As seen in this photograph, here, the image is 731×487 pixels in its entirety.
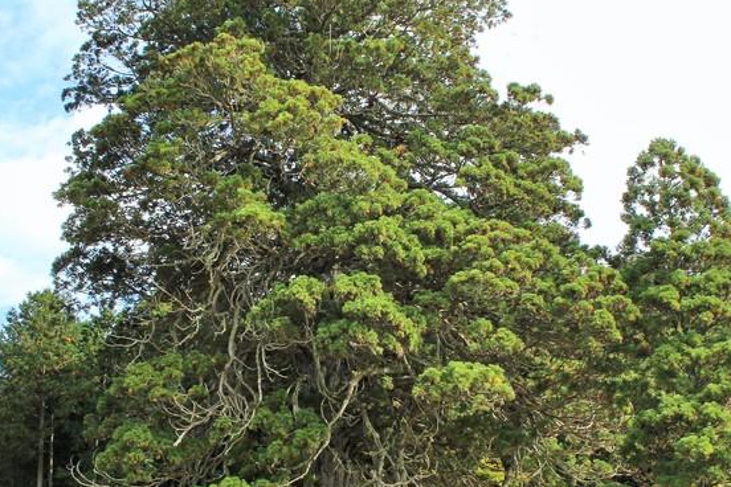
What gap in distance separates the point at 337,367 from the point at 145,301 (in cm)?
340

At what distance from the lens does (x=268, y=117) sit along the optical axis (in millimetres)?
13147

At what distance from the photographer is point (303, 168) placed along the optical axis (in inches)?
532

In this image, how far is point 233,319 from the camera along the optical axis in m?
13.8

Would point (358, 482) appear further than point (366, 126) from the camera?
No

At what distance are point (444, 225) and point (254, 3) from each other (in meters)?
5.48

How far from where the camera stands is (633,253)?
14.8 m

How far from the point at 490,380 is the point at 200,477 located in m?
4.59

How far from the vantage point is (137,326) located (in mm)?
15132

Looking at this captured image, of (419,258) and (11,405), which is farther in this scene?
(11,405)

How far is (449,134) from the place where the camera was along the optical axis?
15.5 m

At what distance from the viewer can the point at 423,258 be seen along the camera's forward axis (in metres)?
12.5

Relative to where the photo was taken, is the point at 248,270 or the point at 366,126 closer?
the point at 248,270

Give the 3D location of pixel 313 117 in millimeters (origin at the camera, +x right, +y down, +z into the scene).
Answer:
(-690, -1667, 13160)

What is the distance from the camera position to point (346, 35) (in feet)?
51.7

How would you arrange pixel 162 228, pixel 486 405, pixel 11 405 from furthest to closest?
pixel 11 405 → pixel 162 228 → pixel 486 405

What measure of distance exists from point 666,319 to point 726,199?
2.41 meters

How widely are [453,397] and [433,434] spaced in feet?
6.31

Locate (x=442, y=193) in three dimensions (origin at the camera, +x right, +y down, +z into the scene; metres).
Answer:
(1.17, -0.75, 14.99)

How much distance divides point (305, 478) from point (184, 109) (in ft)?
17.4

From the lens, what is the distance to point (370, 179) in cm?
1327

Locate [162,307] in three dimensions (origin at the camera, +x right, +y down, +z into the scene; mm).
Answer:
(-2702, 856, 13208)

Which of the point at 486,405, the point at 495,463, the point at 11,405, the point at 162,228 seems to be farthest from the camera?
the point at 11,405
